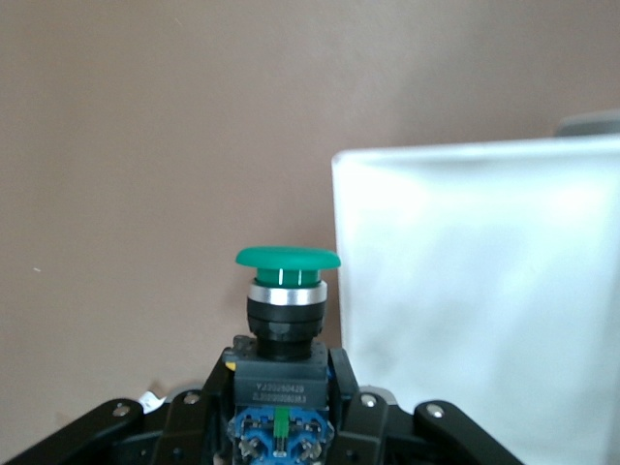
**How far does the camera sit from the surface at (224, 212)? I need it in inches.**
Roughly 14.8 inches.

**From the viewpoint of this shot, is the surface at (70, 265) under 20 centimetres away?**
No

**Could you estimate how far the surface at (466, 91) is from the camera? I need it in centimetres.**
It's roughly 30.6 centimetres from the lens.

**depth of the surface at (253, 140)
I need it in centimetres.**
It's roughly 35.2 centimetres from the lens.

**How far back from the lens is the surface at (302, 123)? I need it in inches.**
Approximately 13.3 inches.

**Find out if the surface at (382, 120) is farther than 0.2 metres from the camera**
Yes

